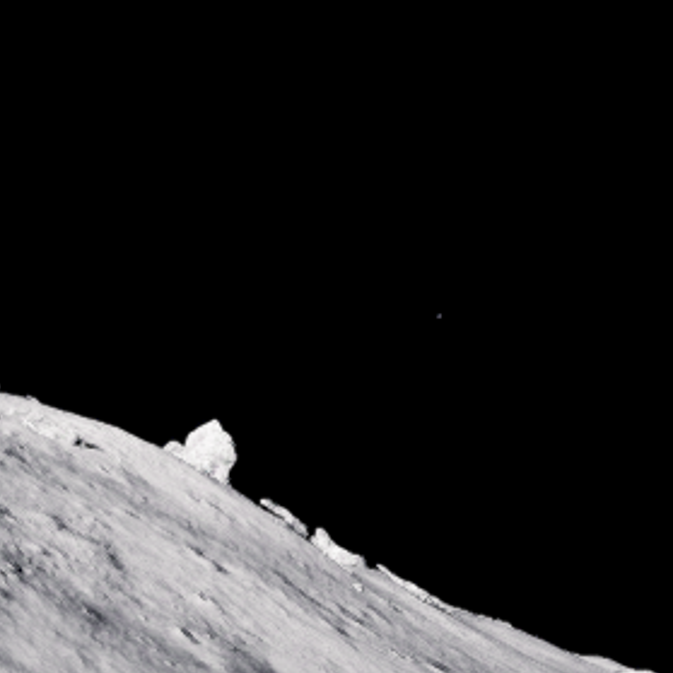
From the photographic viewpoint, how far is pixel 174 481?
3730cm

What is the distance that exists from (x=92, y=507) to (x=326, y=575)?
1332 centimetres

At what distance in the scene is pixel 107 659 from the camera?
1292 centimetres

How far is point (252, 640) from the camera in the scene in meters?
18.4

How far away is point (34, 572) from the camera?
1586 cm

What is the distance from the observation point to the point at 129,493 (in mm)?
31653

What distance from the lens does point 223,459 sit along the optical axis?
42611 millimetres

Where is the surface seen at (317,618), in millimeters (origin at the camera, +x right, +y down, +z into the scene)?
(-652, 9634, 24970)

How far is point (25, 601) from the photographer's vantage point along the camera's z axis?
546 inches

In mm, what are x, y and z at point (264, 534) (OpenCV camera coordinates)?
(-3499, 9615, 35708)

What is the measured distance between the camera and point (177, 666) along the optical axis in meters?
14.2

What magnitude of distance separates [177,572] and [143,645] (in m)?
7.41

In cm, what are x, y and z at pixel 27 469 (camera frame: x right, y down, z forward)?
(-1165, 504, 2728)

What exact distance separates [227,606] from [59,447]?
17185mm

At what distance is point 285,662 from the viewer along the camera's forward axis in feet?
58.8
